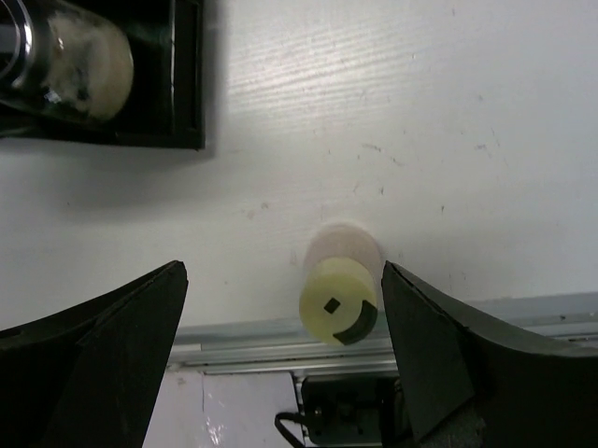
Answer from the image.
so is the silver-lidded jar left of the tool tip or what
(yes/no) yes
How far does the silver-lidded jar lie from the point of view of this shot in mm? 227
